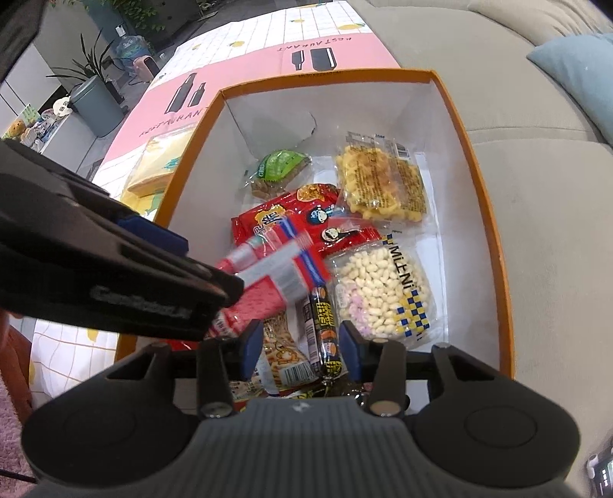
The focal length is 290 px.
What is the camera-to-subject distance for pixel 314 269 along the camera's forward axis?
0.690 feet

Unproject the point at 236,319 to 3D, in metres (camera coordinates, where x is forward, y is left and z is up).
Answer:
(0.195, 0.047, -0.042)

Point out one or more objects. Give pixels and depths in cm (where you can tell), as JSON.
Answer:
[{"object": "orange-rimmed white box", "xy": [469, 230], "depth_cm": 16.4}, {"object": "yellow noodle pack", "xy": [381, 184], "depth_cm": 24.1}, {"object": "white puff pack", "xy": [379, 291], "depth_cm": 21.9}, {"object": "green pack", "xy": [281, 166], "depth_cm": 28.4}, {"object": "wrapped toast slice", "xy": [161, 164], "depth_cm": 35.3}, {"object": "big red bag", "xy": [283, 214]}]

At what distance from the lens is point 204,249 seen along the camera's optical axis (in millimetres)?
243

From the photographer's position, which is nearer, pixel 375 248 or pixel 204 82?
pixel 375 248

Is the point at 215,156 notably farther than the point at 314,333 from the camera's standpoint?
Yes

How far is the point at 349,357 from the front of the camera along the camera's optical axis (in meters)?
0.106

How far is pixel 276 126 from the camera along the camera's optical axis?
0.289 m

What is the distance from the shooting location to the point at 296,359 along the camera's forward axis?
198 mm

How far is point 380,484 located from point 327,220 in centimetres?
23.0

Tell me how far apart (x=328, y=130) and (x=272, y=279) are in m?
0.181

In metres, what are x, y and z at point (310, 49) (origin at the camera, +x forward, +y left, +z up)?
(0.486, -0.016, 0.437)

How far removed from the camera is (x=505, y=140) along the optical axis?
28.7 centimetres

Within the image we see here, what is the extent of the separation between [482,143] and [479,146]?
1.0 cm

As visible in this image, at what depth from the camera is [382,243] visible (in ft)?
0.777

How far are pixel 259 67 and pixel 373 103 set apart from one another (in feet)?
1.219

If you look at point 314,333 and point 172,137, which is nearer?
point 314,333

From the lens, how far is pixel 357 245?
24.2 centimetres
